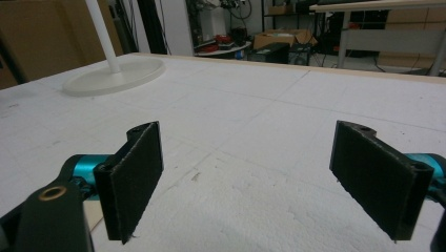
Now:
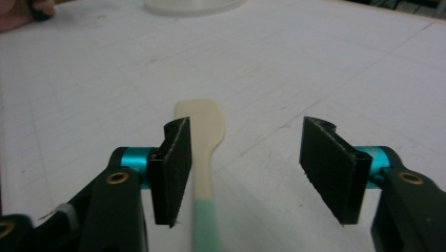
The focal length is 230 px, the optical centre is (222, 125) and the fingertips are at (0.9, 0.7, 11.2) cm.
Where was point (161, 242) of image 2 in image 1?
out of view
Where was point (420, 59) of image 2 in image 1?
[299, 101]
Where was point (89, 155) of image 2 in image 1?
out of view
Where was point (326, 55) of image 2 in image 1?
[223, 110]
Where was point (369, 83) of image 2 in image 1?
[257, 129]
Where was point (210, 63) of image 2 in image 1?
[115, 135]
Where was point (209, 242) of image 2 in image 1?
out of view
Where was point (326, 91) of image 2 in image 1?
[218, 143]
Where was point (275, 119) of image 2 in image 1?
[166, 180]
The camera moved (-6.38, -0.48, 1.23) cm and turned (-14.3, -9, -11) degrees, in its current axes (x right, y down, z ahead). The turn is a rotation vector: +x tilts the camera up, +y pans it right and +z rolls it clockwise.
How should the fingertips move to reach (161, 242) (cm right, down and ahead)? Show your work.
Match in image 1: out of view, so can't triangulate
Estimated depth ≈ 12.5 cm
Right of the camera = (x - centre x) * depth / focal length = (161 - 222) * 12.5 / 230 = -3.3 cm
Down from the camera = (y - centre y) * depth / focal length = (242 - 125) * 12.5 / 230 = 6.4 cm
Offset = (right, down, depth) - fingertips = (-3.3, 6.4, 12.5) - (0.9, 0.7, 11.2) = (-4.2, 5.7, 1.3) cm
Between the fingers? no
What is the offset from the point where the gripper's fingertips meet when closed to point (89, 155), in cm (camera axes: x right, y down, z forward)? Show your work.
Match in image 1: out of view, so can't triangulate
Estimated depth ≈ 17.4 cm
Right of the camera = (x - centre x) * depth / focal length = (89 - 222) * 17.4 / 230 = -10.1 cm
Down from the camera = (y - centre y) * depth / focal length = (155 - 125) * 17.4 / 230 = 2.3 cm
Offset = (right, down, depth) - fingertips = (-10.1, 2.3, 17.4) - (0.9, 0.7, 11.2) = (-11.0, 1.6, 6.2) cm
Between the fingers? no
